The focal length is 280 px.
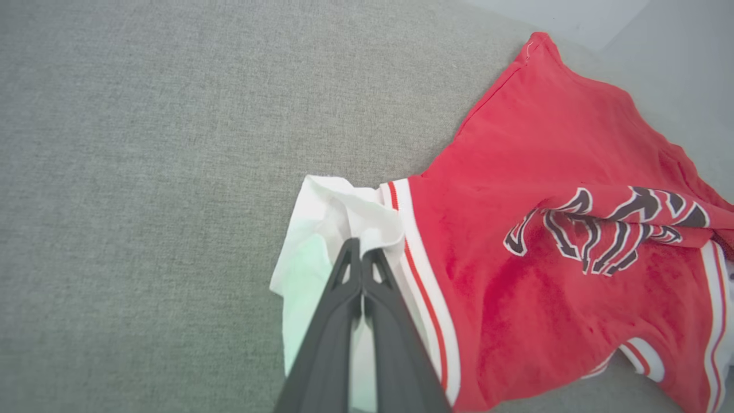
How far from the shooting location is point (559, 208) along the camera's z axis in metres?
0.167

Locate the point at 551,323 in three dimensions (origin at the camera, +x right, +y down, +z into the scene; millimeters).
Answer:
(104, 59, 154)

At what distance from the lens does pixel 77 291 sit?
126mm

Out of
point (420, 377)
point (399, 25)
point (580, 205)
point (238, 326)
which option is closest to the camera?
point (420, 377)

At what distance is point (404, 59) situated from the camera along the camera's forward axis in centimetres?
23.6

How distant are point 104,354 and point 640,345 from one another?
11.88 inches

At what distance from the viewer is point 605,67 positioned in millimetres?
363

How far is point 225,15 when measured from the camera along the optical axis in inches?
8.24

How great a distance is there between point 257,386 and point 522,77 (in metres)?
0.321

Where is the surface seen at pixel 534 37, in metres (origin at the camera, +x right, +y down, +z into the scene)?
(0.177, -0.193, 0.288)

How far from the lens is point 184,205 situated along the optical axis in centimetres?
14.9

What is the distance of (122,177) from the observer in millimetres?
146

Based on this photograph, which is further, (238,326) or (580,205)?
(580,205)

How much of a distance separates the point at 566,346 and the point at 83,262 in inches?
9.91

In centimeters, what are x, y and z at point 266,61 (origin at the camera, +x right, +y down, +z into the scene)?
(-7.2, -11.4, 19.8)

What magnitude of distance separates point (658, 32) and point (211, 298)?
99.1 cm

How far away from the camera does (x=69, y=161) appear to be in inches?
5.61

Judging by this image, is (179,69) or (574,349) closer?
(574,349)

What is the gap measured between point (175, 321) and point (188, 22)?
20.9 centimetres

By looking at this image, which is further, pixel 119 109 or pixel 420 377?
pixel 119 109

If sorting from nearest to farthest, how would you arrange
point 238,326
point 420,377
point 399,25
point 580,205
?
point 420,377 → point 238,326 → point 580,205 → point 399,25

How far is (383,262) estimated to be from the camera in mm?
90

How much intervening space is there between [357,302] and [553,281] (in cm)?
14.5
